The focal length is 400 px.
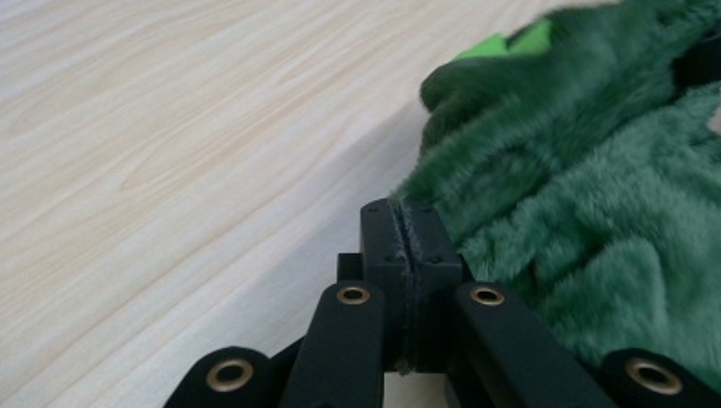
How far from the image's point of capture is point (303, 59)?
237mm

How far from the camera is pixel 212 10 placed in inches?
10.13

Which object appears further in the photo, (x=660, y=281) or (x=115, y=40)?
(x=115, y=40)

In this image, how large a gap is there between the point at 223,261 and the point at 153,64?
13.6cm

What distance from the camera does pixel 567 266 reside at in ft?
0.348

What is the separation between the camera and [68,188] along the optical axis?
0.183m

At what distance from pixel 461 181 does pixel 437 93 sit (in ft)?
0.199

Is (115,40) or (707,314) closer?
(707,314)

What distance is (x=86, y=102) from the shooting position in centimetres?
21.0

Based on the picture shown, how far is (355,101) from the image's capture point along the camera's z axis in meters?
0.221

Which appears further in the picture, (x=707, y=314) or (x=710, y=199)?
(x=710, y=199)

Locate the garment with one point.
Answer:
[610,199]

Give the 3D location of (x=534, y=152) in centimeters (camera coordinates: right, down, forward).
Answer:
(5.2, -1.5, 11.8)

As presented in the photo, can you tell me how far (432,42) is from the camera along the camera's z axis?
0.824ft

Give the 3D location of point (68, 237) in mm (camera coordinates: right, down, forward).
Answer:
(-127, 15, 170)

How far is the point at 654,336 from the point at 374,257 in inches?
2.59

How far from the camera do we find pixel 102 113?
0.207 metres

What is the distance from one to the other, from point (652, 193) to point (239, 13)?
9.77 inches
